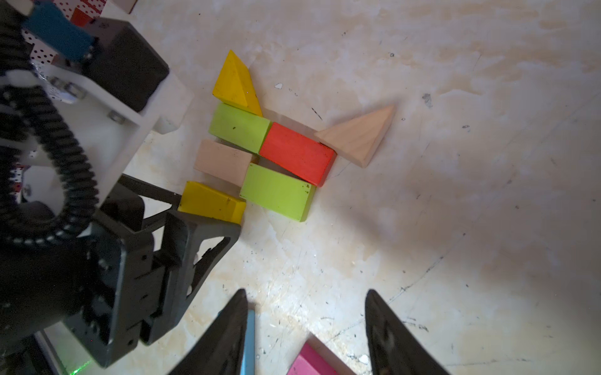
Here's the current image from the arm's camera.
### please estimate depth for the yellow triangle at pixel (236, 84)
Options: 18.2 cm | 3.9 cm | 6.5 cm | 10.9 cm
18.2 cm

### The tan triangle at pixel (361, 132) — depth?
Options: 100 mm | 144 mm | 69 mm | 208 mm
144 mm

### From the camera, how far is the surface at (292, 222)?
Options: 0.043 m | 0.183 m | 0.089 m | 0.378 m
0.183 m

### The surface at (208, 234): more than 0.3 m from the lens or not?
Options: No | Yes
No

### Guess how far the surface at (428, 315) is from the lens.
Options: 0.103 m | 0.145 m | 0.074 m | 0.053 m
0.145 m

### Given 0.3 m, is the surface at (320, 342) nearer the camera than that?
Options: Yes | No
Yes

